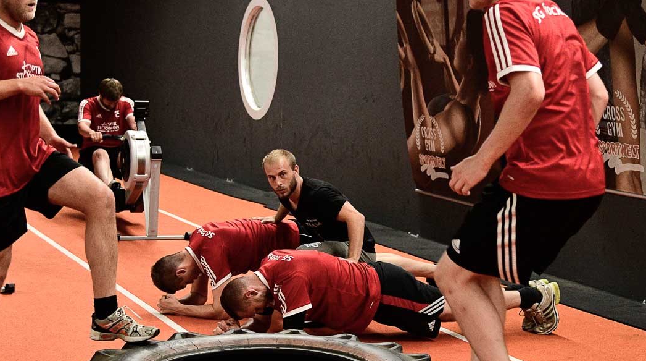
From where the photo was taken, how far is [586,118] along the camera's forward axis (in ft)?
9.59

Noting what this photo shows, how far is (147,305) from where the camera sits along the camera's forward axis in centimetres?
564

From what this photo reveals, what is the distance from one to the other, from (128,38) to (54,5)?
2.46 meters

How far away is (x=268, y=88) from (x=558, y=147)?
8209 millimetres

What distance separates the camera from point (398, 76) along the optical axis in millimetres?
8290

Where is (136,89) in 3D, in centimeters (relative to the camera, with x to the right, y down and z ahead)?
(-276, -134, 1470)

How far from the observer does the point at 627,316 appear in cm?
559

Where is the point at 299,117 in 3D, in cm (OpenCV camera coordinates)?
(-24, -64, 1015)

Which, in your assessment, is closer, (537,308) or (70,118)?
(537,308)

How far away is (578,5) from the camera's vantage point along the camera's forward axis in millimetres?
6034

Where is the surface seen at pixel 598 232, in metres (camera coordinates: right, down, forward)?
(1.69, 0.32, 6.22)

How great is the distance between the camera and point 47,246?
7405 millimetres

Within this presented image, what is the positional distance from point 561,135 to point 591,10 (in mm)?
3313

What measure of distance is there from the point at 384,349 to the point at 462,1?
13.1ft

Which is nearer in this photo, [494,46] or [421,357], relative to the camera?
[494,46]

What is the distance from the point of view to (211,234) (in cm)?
528

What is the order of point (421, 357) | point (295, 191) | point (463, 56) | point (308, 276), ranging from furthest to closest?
point (463, 56) > point (295, 191) > point (308, 276) > point (421, 357)

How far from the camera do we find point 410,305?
4.81 m

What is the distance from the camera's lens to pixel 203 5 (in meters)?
12.3

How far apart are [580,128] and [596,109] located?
8.7 inches

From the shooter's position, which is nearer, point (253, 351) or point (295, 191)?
point (253, 351)

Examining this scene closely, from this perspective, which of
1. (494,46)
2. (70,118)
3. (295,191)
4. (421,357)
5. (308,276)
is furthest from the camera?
(70,118)

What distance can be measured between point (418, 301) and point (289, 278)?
0.72m
